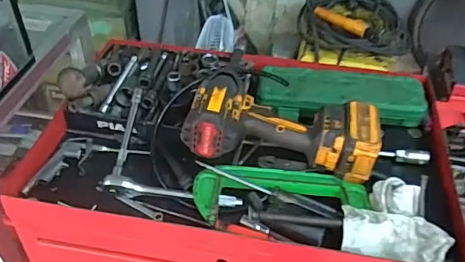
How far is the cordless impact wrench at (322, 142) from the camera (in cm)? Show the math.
Edges: (190, 106), (377, 153)
Physical size across the view ≈ 28.8 cm
Size in the image = √((377 − 190)² + (153 − 106)²) = 193 px
Focal length ≈ 460 px
Depth = focal length × physical size ÷ size in the image = 460 × 28.8 ÷ 193 = 68.6 cm
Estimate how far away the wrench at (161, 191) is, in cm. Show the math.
Edges: (103, 179), (240, 204)
Physical size across the view ≈ 19.5 cm
Size in the image = √((240 − 103)² + (204 − 179)²) = 139 px
Depth = focal length × physical size ÷ size in the image = 460 × 19.5 ÷ 139 = 64.5 cm
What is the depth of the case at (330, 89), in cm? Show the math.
Edges: (256, 91), (426, 101)
Physical size across the view ≈ 29.6 cm
Size in the image = √((426 − 256)² + (101 − 91)²) = 170 px
Depth = focal length × physical size ÷ size in the image = 460 × 29.6 ÷ 170 = 80.1 cm
